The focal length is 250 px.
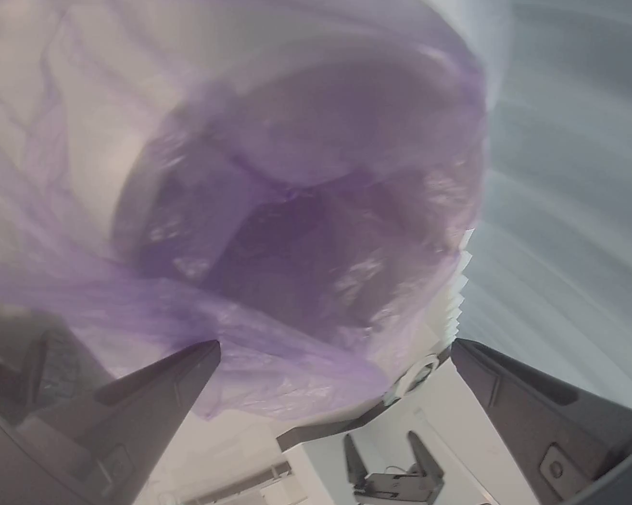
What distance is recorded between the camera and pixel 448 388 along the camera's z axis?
179.0cm

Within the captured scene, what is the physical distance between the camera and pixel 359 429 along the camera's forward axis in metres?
2.019

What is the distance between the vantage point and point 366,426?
6.576ft

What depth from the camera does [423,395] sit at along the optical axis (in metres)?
1.880

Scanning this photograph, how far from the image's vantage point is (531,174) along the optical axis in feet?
1.109

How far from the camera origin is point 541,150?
31.0cm

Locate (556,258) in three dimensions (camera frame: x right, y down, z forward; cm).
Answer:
(55.9, 3.2, 43.6)

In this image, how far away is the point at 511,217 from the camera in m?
0.487

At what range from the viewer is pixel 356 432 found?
2.006 meters

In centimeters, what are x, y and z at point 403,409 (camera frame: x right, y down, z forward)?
(73.1, 138.0, 192.4)

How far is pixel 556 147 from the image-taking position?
287 millimetres
